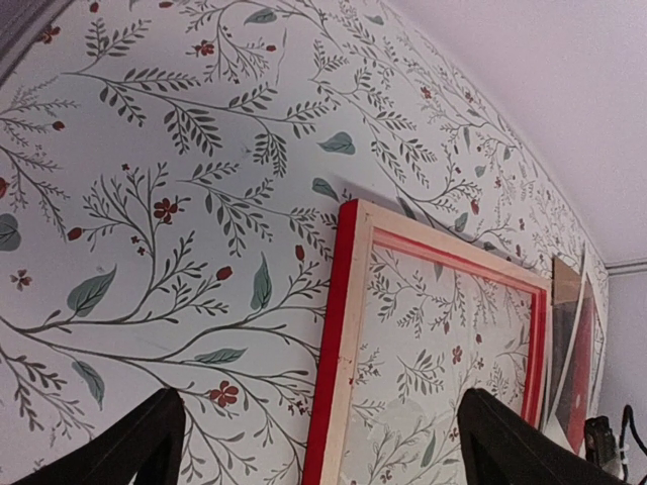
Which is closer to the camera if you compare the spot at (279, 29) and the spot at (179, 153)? the spot at (179, 153)
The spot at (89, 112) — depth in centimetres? 15.4 cm
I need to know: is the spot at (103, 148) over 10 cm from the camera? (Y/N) Y
